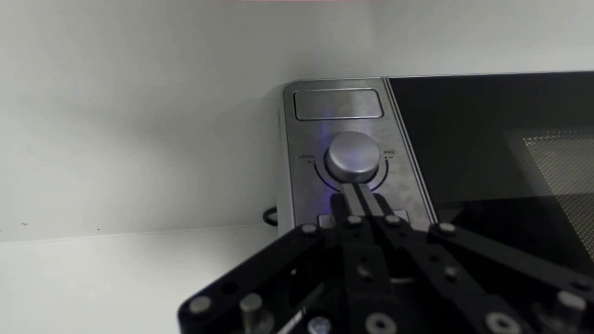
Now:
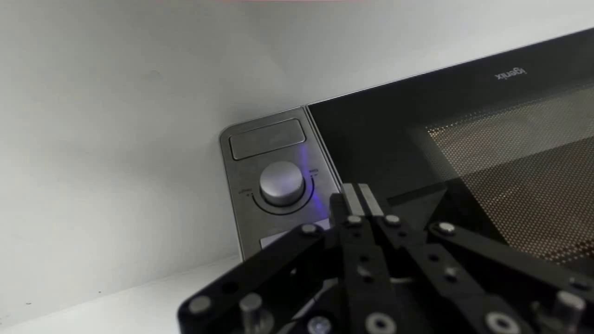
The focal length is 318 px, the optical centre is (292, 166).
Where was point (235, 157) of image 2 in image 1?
[299, 116]
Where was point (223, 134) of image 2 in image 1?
[287, 88]
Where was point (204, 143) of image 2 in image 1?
[259, 94]
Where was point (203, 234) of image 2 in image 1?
[222, 194]
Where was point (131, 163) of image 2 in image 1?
[173, 98]
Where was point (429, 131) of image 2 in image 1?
[525, 140]
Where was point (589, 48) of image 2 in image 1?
out of view
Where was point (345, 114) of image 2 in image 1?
[430, 98]
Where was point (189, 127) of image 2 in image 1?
[249, 72]
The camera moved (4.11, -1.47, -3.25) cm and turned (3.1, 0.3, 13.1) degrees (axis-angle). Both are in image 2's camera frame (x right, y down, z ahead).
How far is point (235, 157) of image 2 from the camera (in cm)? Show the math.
In image 1: (299, 116)
Lens distortion: small
Corrected for the turn = (299, 116) rotated by (-3.1, -0.3, -13.1) degrees = (288, 133)
Parallax in x = 288 - 235 = 53 px
Pixels from centre = 288 - 292 = -4 px
Depth = (focal length × move right - pixels from centre × move ahead) / parallax = (318 × 4.11 - (-4) × (-3.25)) / 53 = (1306.98 - 13) / 53 = 1293.98 / 53 = 24.4 cm
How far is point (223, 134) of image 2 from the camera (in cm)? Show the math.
In image 1: (287, 88)
Lens distortion: small
Corrected for the turn = (287, 88) rotated by (-3.1, -0.3, -13.1) degrees = (270, 109)
Parallax in x = 270 - 223 = 47 px
Pixels from centre = 270 - 292 = -22 px
Depth = (focal length × move right - pixels from centre × move ahead) / parallax = (318 × 4.11 - (-22) × (-3.25)) / 47 = (1306.98 - 71.5) / 47 = 1235.48 / 47 = 26.3 cm
